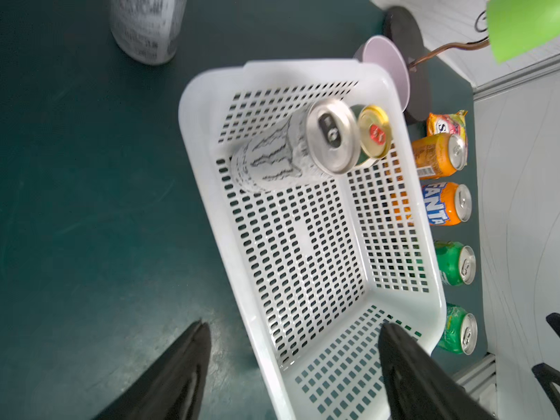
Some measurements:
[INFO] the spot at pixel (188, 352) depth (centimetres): 8.5
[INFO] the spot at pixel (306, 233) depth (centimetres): 30.3
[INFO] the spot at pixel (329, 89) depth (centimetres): 25.8
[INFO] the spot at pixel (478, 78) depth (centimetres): 60.2
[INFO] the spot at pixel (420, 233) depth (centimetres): 30.6
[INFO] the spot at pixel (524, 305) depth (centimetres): 58.1
